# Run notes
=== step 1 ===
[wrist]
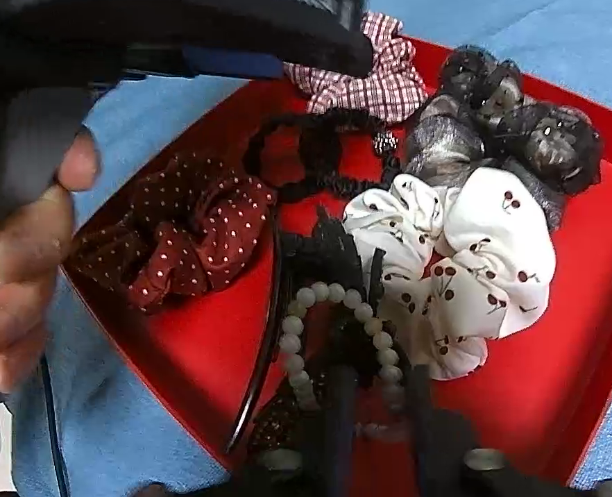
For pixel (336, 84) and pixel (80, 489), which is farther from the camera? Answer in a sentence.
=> Between pixel (336, 84) and pixel (80, 489), the greater distance from the camera belongs to pixel (336, 84).
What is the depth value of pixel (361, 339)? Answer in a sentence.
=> Pixel (361, 339) is at a depth of 13.4 centimeters.
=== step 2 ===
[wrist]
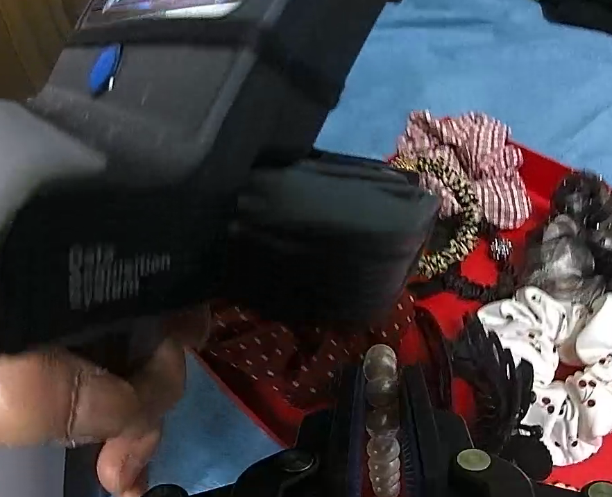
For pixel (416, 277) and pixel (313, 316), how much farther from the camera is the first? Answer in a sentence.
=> Measured from the camera, pixel (416, 277) sits behind pixel (313, 316) by 14.7 centimeters.
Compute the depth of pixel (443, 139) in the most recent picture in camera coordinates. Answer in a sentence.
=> Pixel (443, 139) in the most recent picture appears at a camera distance of 24.6 centimeters.
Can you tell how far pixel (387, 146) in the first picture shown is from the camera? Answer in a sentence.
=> In camera coordinates, pixel (387, 146) in the first picture shown has a depth of 21.6 centimeters.
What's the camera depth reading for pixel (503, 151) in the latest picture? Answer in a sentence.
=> The range from the camera to pixel (503, 151) in the latest picture is 24.0 centimeters.
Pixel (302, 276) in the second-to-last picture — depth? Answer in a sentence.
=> From where the picture was taken, pixel (302, 276) in the second-to-last picture is about 15.7 centimeters away.
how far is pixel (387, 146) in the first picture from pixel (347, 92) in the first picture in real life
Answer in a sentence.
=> The vector from pixel (347, 92) in the first picture to pixel (387, 146) in the first picture has a length of 4.0 centimeters.
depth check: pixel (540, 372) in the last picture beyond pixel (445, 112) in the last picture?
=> nope
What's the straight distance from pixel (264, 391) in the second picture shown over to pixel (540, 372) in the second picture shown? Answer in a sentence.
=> As the crow flies, pixel (264, 391) in the second picture shown to pixel (540, 372) in the second picture shown is 12.8 centimeters.
